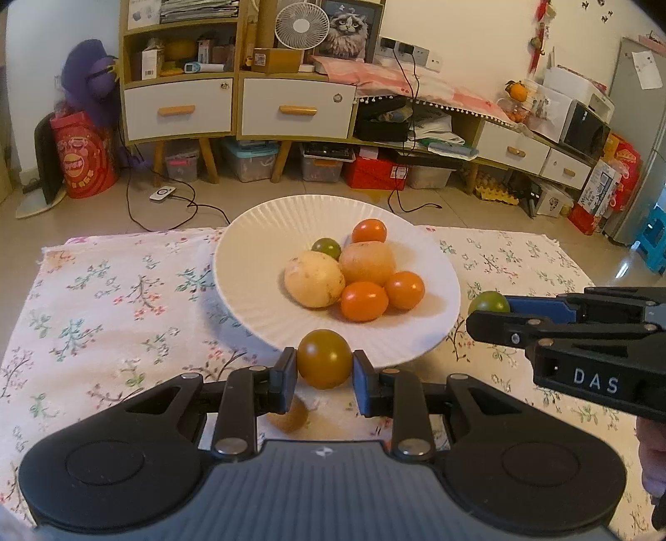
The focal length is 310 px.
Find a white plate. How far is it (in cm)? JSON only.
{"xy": [250, 250], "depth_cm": 26.7}
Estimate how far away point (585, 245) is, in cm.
126.5
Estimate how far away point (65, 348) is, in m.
0.189
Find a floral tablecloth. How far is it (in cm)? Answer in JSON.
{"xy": [104, 300], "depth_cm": 23.1}
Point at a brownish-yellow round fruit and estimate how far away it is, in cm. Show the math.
Position in the image: (324, 358)
Edges: (324, 329), (324, 389)
Apparent size = 389 - 329 = 60 px
True size ≈ 2.9 cm
Depth = focal length · true size / apparent size = 310 · 2.9 / 60 = 15.0 cm
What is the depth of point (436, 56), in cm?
102.0
